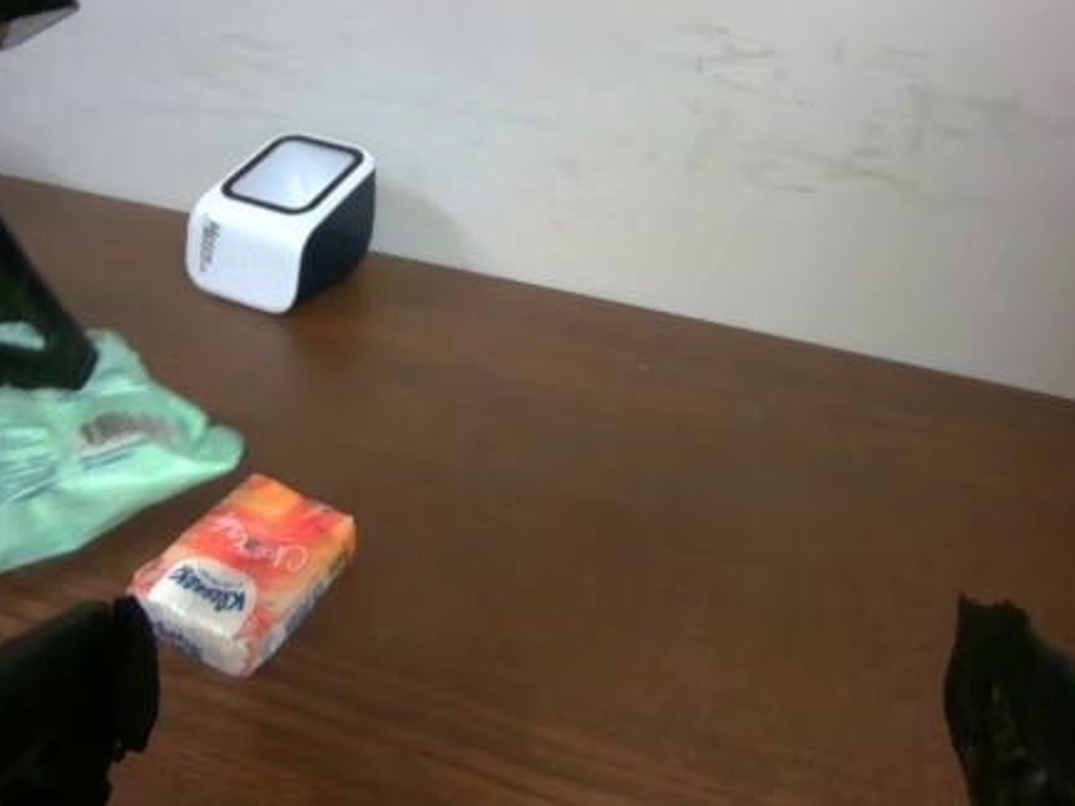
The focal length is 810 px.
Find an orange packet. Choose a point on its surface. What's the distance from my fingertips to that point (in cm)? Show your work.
Where the fingertips would meet: pixel (527, 653), depth ~ 9.5 cm
Orange packet: pixel (231, 587), depth ~ 29.2 cm
Forward = object depth - fingertip depth = 29.2 - 9.5 = 19.7 cm
Right of the fingertips ~ -10.9 cm
Down from the fingertips ~ 4.9 cm
Straight-line distance = sqrt(forward**2 + right**2 + down**2) = sqrt(19.7**2 + (-10.9)**2 + 4.9**2) = 23.0 cm
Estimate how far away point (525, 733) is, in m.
0.28
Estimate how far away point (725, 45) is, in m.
0.54
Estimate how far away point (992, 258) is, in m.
0.57
